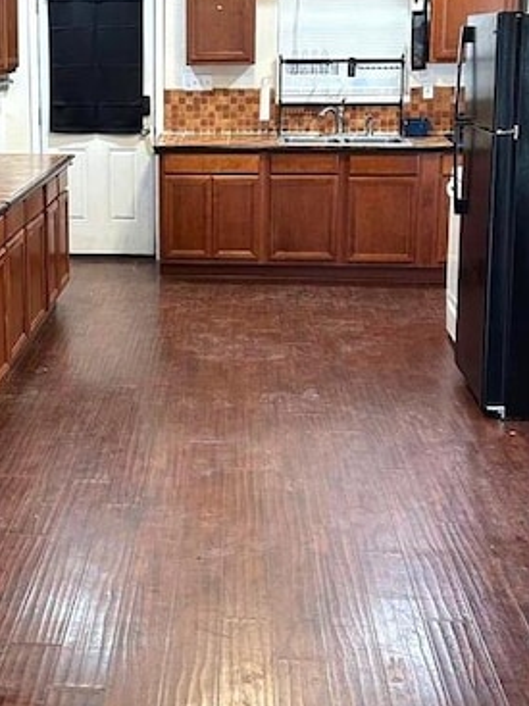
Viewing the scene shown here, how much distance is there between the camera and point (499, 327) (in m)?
5.00

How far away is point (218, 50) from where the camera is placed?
7.57 metres

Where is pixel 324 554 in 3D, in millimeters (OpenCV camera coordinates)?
(176, 612, 3676)

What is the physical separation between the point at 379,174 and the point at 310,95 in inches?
34.6

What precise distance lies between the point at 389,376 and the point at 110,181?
3.12m

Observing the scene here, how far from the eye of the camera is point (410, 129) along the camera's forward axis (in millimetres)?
7664

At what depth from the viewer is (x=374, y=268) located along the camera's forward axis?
7.52 metres

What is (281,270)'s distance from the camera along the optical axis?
7.54m

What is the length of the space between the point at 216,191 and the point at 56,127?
1330mm

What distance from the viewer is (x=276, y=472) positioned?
4.34 metres

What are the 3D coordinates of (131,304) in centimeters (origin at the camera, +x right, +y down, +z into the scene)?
(-78, -28, 683)

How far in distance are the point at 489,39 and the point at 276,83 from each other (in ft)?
10.0

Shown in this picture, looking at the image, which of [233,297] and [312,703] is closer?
[312,703]

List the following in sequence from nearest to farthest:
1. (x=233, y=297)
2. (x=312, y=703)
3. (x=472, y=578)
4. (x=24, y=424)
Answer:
(x=312, y=703)
(x=472, y=578)
(x=24, y=424)
(x=233, y=297)

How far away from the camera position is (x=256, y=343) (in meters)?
6.11

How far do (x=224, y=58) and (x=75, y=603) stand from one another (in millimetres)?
5034

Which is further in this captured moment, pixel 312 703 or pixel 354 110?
pixel 354 110

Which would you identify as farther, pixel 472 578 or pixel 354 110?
pixel 354 110

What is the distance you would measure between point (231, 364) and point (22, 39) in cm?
337

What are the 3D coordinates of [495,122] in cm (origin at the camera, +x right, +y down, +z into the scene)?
(94, -95, 486)

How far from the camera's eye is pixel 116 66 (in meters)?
7.75

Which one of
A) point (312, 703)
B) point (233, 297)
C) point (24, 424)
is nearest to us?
point (312, 703)

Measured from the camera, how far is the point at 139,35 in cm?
771
